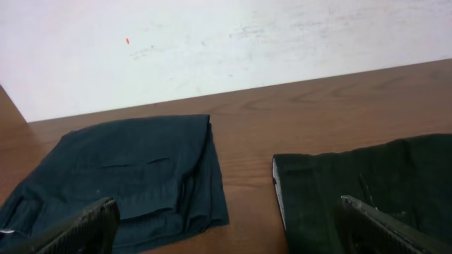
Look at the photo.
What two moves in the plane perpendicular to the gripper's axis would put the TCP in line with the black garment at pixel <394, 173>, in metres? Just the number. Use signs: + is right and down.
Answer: [0.210, 0.107]
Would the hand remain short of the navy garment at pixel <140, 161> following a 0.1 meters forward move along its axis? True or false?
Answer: True
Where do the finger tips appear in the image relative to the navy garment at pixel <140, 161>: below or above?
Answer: Below
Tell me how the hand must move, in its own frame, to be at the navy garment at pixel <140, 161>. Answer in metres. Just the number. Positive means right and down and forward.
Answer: [-0.122, 0.111, 0.194]
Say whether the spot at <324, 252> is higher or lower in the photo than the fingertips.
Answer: Lower
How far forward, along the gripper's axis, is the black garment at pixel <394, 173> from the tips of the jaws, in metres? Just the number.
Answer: 0.161
